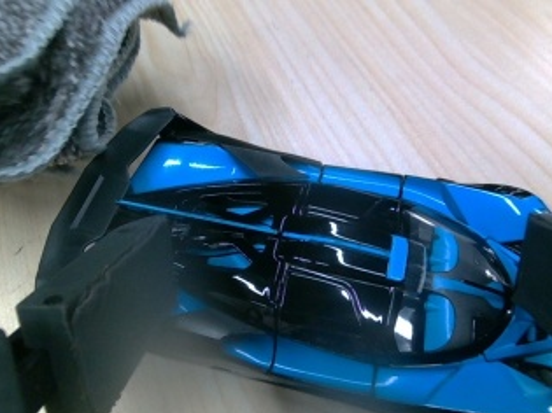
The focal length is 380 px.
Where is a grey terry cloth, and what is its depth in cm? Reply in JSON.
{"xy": [48, 69], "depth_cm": 10.6}
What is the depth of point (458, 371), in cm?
8.8
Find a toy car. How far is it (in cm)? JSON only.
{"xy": [346, 266], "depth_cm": 9.0}
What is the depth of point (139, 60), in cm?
18.0
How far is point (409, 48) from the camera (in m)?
0.177
